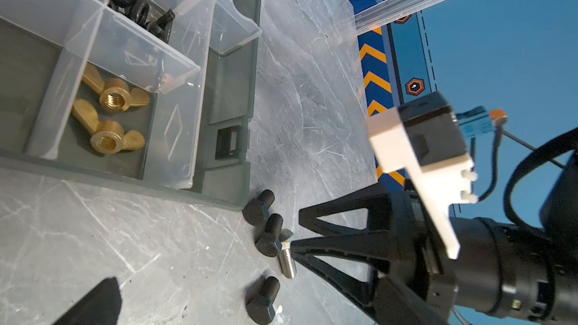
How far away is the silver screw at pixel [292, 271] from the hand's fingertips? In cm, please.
23.5 centimetres away.
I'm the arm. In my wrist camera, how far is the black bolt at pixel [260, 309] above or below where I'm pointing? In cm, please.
The black bolt at pixel [260, 309] is 15.8 centimetres down.
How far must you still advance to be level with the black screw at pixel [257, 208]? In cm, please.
About 14.8 centimetres.
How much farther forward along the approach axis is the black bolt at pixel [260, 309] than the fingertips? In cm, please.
9.6 centimetres forward.
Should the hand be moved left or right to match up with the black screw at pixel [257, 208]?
Right, no doubt.
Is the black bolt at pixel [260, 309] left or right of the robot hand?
From what I can see, right.
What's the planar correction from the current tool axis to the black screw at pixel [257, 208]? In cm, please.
Aligning the claw with the black screw at pixel [257, 208] in gripper coordinates takes 1.0 centimetres right and 8.9 centimetres down.
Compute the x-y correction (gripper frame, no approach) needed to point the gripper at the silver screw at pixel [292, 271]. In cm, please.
In the gripper frame, pointing the fingers straight at the silver screw at pixel [292, 271] calls for a shift of 5.1 centimetres right and 17.5 centimetres down.
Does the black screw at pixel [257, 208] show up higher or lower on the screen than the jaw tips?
The black screw at pixel [257, 208] is higher in the photo.
